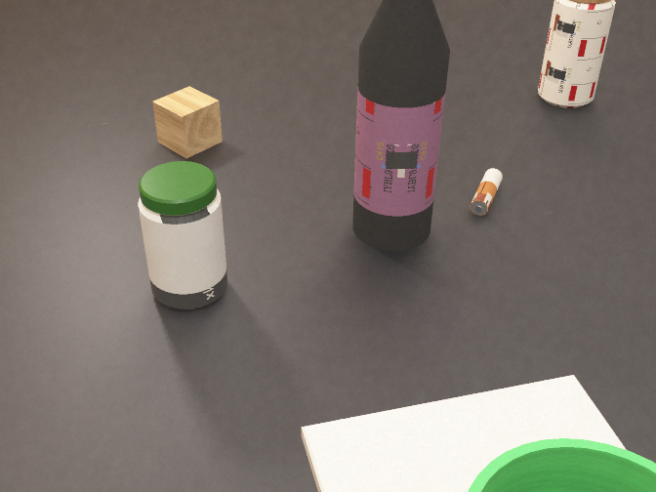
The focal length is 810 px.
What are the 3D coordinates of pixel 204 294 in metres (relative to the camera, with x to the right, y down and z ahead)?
(-0.105, 0.041, 0.688)

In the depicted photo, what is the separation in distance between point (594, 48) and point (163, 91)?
526 mm

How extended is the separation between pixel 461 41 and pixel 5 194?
663 mm

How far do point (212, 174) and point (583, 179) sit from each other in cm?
42.3

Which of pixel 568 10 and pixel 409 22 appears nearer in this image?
pixel 409 22

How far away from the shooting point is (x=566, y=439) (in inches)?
8.98

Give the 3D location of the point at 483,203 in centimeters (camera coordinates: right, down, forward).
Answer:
(15.3, -4.2, 80.6)

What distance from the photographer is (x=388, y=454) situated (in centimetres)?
31.6

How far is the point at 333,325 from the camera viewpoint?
2.250ft

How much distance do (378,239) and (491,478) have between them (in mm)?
551

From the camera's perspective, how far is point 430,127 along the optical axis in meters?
0.70

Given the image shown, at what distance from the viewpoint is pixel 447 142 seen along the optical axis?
0.93 m

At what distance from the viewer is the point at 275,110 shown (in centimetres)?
99.2

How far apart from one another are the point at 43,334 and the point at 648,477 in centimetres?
55.5

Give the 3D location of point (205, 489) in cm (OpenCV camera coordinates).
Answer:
(-8.4, 16.7, 55.2)

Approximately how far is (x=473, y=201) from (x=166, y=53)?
0.54 metres

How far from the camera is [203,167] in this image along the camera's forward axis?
0.67 metres

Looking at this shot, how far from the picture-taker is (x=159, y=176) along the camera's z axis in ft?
2.15

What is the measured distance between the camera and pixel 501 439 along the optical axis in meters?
0.32
